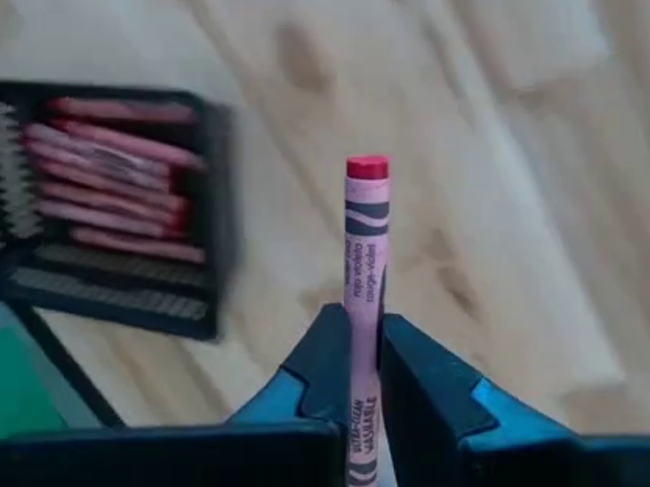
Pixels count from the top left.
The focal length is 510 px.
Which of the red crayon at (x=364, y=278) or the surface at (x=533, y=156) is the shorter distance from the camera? the red crayon at (x=364, y=278)
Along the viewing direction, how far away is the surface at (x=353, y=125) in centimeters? ~22.8cm
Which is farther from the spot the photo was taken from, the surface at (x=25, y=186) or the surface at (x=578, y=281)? the surface at (x=25, y=186)
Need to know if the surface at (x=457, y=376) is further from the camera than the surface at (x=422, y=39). nope
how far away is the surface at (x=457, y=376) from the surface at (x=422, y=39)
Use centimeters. ~16.7cm
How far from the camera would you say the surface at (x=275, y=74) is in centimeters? ~22.9cm
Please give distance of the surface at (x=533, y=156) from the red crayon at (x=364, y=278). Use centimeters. ~14.5cm
